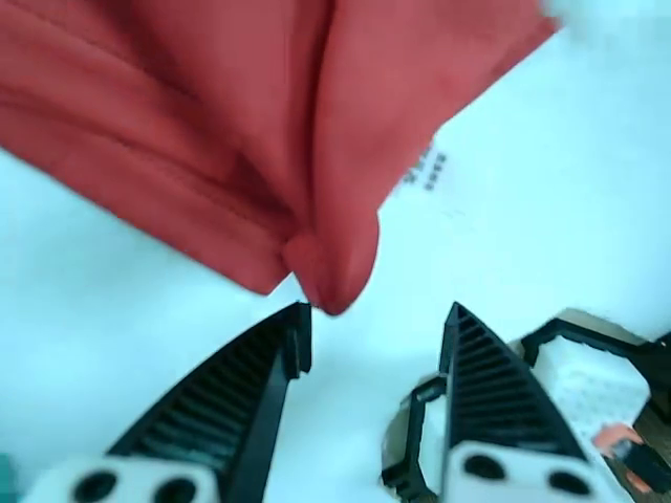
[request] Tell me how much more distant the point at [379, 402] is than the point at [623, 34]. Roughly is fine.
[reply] ~8 cm
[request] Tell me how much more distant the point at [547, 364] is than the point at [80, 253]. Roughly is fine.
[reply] ~6 cm
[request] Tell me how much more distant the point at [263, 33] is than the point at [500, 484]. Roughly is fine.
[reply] ~4 cm
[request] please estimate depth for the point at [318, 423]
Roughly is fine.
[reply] ~22 cm
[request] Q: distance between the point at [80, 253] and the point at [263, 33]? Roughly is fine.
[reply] ~9 cm
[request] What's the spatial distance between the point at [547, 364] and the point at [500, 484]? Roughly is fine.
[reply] ~15 cm
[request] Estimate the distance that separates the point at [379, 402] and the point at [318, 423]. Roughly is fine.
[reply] ~3 cm
